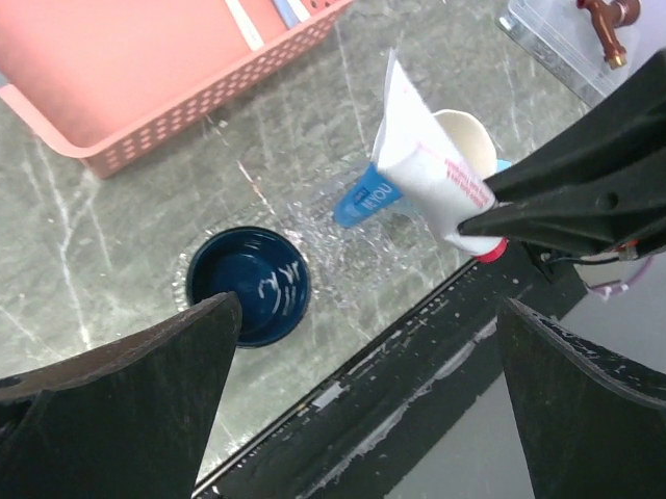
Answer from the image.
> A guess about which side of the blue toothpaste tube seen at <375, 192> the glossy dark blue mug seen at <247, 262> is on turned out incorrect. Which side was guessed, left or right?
Right
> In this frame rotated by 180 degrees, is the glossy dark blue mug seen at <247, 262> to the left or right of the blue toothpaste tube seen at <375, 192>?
Right
